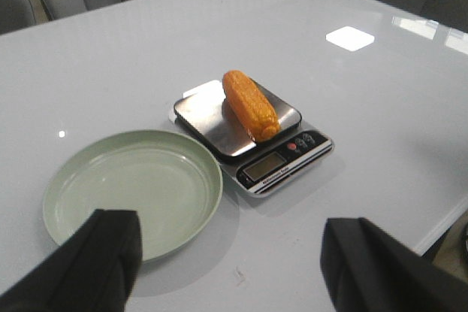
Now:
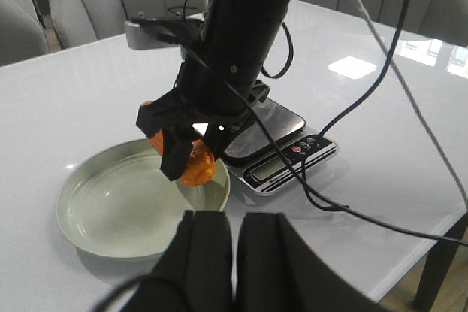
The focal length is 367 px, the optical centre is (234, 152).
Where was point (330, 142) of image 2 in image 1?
[326, 139]
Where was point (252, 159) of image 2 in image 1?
[246, 156]
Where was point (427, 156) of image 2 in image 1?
[424, 155]
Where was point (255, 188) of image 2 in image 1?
[247, 189]
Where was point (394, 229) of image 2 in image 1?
hidden
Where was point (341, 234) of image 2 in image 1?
hidden
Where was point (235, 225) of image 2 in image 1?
[229, 228]
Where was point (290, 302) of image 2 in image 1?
on the gripper
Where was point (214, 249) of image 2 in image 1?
on the gripper
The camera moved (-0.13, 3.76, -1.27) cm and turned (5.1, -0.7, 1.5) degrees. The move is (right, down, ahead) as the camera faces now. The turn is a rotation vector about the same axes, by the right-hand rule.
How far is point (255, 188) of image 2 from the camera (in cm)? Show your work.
In image 1: (247, 189)
Lens distortion: small
Corrected for the turn = (247, 189) rotated by (-5.1, 0.7, -1.5) degrees = (253, 222)
Parallax in y = 222 - 188 = 34 px
Pixels from centre = 222 - 152 = 70 px
Depth = (focal length · move down - pixels from centre · move ahead) / parallax = (367 · 3.76 - 70 · (-1.27)) / 34 = (1379.92 - (-88.9)) / 34 = 1468.82 / 34 = 43.2 cm
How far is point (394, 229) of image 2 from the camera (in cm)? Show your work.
In image 1: hidden, so can't triangulate
Depth ≈ 41.0 cm
